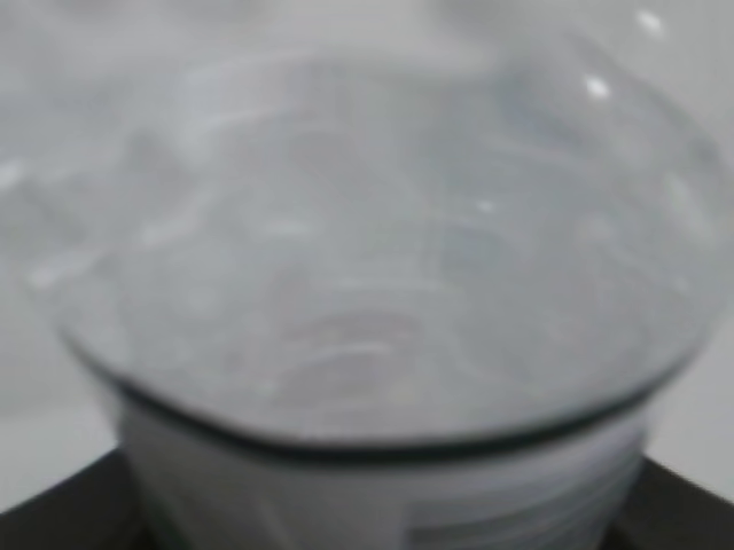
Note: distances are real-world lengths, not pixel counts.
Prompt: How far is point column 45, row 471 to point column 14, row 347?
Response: 6.5 cm

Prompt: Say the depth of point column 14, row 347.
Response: 29.0 cm

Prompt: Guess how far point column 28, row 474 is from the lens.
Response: 26.6 cm

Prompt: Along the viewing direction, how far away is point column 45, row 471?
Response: 27.2 cm

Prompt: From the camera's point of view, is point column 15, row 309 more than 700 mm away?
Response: no

